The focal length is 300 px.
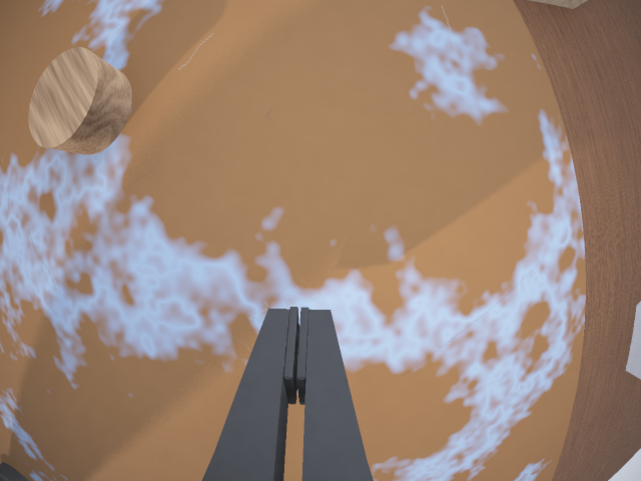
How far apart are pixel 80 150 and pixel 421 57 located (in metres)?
0.14

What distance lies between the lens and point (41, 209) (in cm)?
9.8

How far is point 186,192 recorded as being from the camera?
0.10 metres

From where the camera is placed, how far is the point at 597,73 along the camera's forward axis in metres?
1.00

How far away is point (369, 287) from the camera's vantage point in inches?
4.36

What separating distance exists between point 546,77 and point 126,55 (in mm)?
196

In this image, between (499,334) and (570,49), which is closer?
(499,334)

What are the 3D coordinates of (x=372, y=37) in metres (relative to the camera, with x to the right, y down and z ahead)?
(0.020, -0.080, 0.098)

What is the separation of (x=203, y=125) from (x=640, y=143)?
7.996 feet

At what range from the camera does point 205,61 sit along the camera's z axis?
9.6 cm

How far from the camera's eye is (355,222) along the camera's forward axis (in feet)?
0.35

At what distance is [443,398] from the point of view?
0.12 metres

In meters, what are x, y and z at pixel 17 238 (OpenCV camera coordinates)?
(-0.157, -0.001, 0.098)

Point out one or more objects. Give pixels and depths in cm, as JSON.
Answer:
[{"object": "cylinder", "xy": [79, 103], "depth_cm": 7.2}]

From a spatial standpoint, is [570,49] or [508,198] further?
[570,49]

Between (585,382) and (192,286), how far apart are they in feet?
7.58

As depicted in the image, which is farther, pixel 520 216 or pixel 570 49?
pixel 570 49

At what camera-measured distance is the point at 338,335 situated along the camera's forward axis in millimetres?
113
